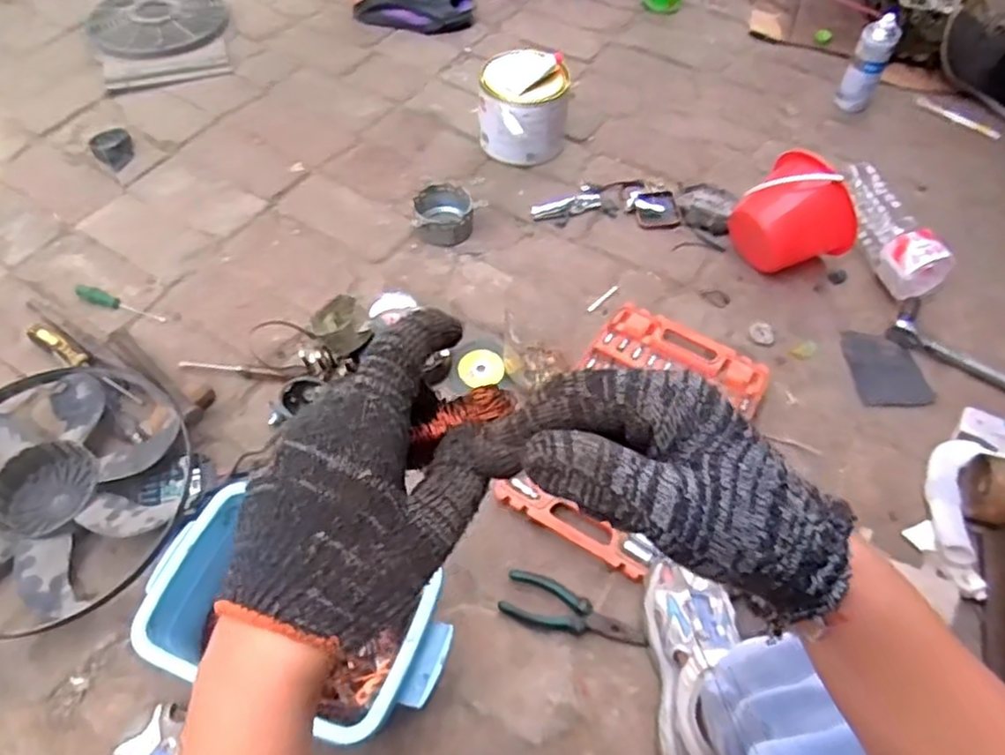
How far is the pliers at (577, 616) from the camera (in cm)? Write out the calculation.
Opposite edges: (510, 570), (647, 644)
Real size across the line of sight ≈ 18.7 cm
Size in pixels = √((647 − 510)² + (644 − 570)²) = 156 px
Focal length ≈ 710 px
Distance from the camera = focal length × real size / size in pixels = 710 × 18.7 / 156 = 85.1 cm
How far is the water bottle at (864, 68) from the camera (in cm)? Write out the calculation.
Opposite edges: (892, 10), (844, 111)
Real size across the line of sight ≈ 21.9 cm
Size in pixels = √((892 − 844)² + (111 − 10)²) = 112 px
Distance from the camera = focal length × real size / size in pixels = 710 × 21.9 / 112 = 138.8 cm
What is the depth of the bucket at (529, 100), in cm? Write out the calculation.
Opposite edges: (526, 48), (525, 166)
Real size across the line of sight ≈ 21.3 cm
Size in pixels = √((526 − 525)² + (166 − 48)²) = 118 px
Distance from the camera = focal length × real size / size in pixels = 710 × 21.3 / 118 = 128.2 cm
